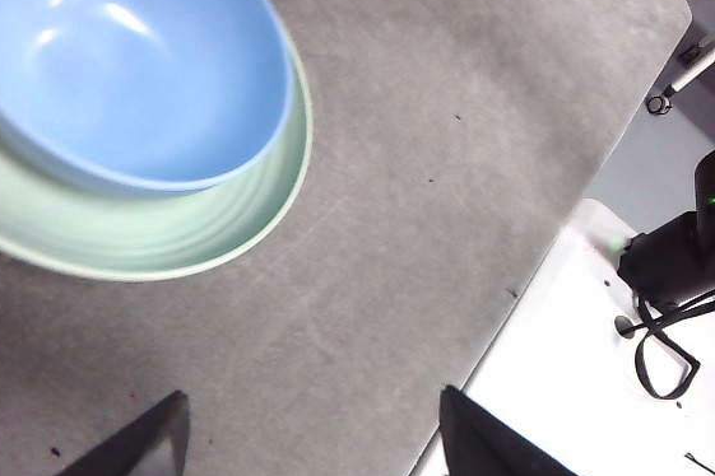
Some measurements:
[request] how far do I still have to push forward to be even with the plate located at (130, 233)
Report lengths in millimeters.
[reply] 183
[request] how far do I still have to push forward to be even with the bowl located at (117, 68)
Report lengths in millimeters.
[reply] 234
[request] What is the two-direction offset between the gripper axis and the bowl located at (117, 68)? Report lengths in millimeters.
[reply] left 111 and up 62
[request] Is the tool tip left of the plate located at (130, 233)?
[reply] no
